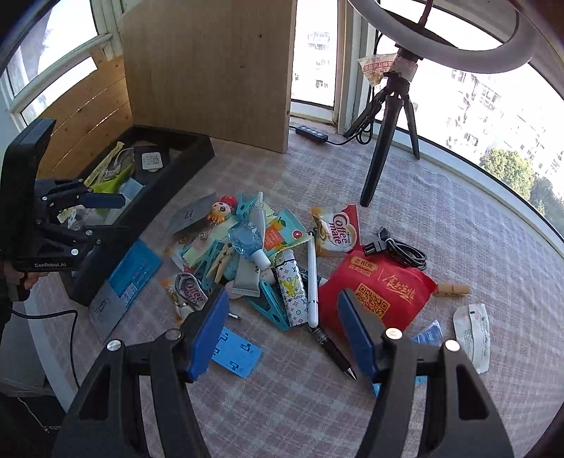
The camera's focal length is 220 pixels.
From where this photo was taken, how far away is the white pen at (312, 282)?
213 mm

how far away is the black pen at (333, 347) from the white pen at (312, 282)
72 mm

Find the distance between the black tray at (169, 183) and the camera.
308 mm

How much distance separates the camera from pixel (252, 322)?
219 mm

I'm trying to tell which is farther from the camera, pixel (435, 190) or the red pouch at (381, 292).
pixel (435, 190)

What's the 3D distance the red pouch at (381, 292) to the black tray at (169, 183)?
330 mm

